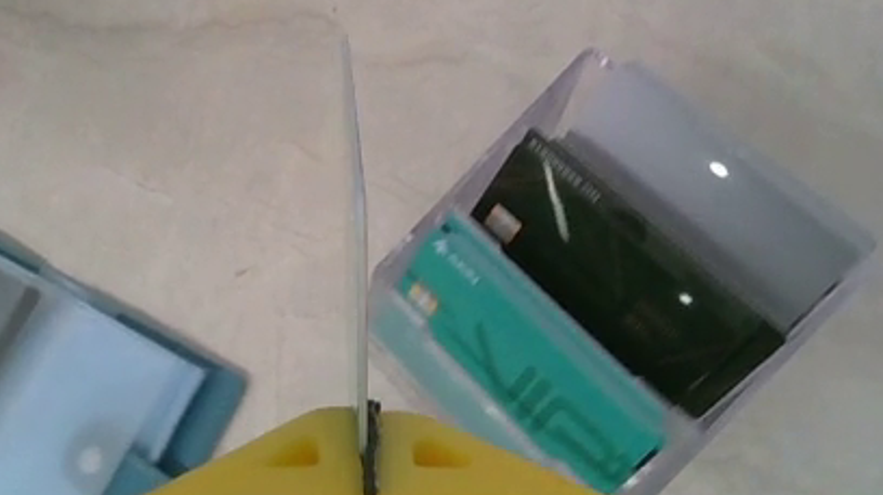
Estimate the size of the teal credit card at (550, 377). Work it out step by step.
Physical size ≈ 8.8 cm
Edges: (418, 251), (640, 463)
Size in pixels = √((640 - 418)² + (463 - 251)²) = 307 px
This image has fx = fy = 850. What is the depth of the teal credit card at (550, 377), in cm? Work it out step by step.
Depth = focal length · physical size / size in pixels = 850 · 8.8 / 307 = 24.4 cm
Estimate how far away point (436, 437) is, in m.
0.082
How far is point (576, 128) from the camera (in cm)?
27.0
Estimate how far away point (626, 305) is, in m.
0.253
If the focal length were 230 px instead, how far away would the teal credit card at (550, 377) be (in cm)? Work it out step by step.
Depth = focal length · physical size / size in pixels = 230 · 8.8 / 307 = 6.6 cm
